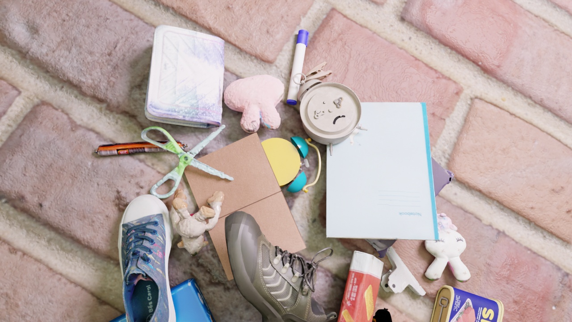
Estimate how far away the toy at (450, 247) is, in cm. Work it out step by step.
Endpoints: (438, 213), (438, 279)
True span ≈ 11.6 cm
Span in pixels = 279 - 213 = 66 px
Focal length ≈ 410 px
Depth = focal length · true span / span in pixels = 410 · 11.6 / 66 = 72.1 cm
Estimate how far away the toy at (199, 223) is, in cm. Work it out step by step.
Endpoints: (179, 188), (179, 248)
True span ≈ 9.7 cm
Span in pixels = 248 - 188 = 60 px
Depth = focal length · true span / span in pixels = 410 · 9.7 / 60 = 66.3 cm
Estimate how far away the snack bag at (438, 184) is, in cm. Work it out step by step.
Endpoints: (442, 167), (376, 250)
True span ≈ 18.8 cm
Span in pixels = √((442 - 376)² + (250 - 167)²) = 106 px
Depth = focal length · true span / span in pixels = 410 · 18.8 / 106 = 72.7 cm
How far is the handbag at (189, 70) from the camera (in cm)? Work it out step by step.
Endpoints: (184, 28), (184, 125)
True span ≈ 16.7 cm
Span in pixels = 125 - 28 = 97 px
Depth = focal length · true span / span in pixels = 410 · 16.7 / 97 = 70.6 cm
